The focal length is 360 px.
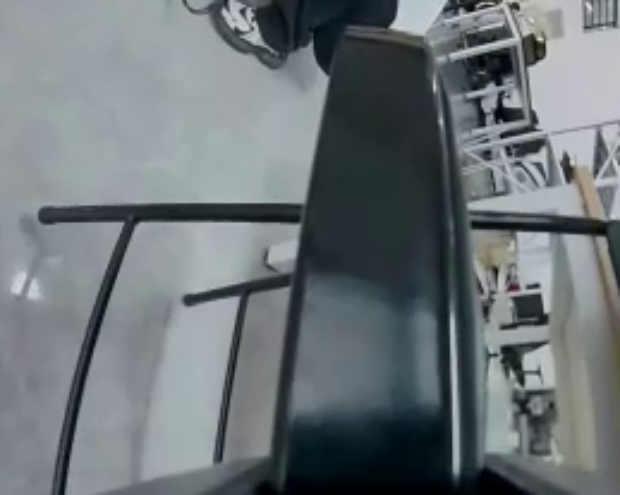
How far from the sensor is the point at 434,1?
0.93 metres

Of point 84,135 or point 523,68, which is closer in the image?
point 84,135

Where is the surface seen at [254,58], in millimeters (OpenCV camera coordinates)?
(-174, -560, 1035)

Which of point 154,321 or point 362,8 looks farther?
point 362,8

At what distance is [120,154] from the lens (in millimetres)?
653

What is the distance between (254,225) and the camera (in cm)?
93.6

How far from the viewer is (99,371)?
54.2 cm

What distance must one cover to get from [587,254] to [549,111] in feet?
21.72

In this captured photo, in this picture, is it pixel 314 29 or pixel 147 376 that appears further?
pixel 314 29

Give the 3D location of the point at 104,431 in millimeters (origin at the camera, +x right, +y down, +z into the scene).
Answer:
(-342, 287, 520)

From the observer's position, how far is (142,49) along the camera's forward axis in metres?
0.71

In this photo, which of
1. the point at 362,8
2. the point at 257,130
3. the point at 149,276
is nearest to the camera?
the point at 149,276

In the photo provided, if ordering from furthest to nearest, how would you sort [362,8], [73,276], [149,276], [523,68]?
[523,68] > [362,8] > [149,276] > [73,276]

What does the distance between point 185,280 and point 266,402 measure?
360 mm

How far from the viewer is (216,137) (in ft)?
2.85

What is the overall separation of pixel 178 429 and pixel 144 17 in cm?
84.7

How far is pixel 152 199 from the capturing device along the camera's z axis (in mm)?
698

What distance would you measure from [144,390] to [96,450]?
5.12 inches

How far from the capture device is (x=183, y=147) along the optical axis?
78.0 centimetres

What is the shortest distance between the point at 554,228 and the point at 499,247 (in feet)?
9.65

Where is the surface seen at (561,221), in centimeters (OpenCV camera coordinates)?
(25.9, -3.2, 32.2)

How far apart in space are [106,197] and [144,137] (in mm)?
155

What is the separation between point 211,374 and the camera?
73.5cm
